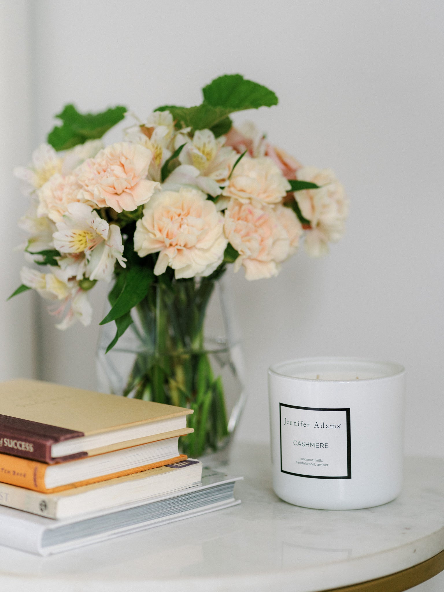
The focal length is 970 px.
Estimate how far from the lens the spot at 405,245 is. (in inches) Depth: 36.1 inches.
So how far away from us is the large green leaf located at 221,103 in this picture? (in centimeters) Depth: 82.8 centimeters.
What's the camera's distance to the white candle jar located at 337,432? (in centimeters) Depth: 71.4 centimeters.
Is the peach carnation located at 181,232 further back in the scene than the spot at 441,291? No
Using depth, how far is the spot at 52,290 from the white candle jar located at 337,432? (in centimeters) Roughly 26.2 centimeters in a straight line.
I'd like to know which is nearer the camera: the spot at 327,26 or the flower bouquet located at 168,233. The flower bouquet located at 168,233.
